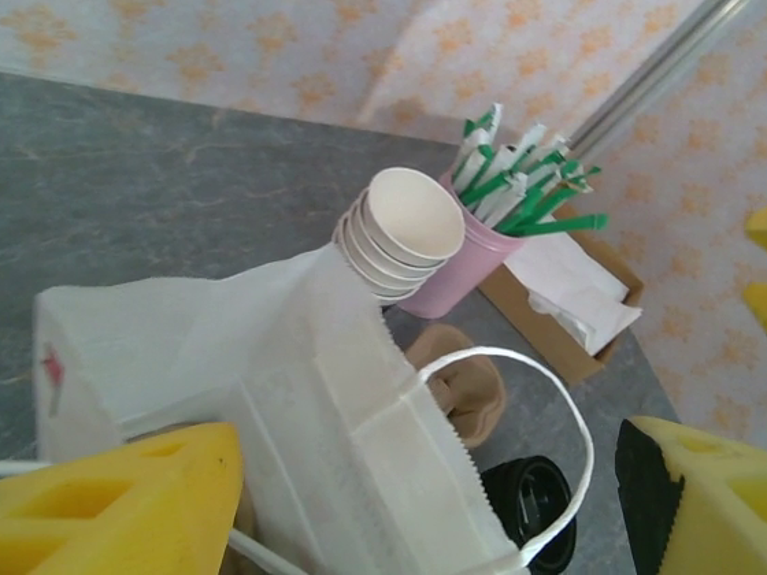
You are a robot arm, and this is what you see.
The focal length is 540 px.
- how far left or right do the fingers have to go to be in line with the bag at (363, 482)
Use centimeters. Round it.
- left by 3 cm
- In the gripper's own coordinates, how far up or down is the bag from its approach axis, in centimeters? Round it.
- down by 14 cm
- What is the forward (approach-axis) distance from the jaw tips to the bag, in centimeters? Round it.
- 11 cm
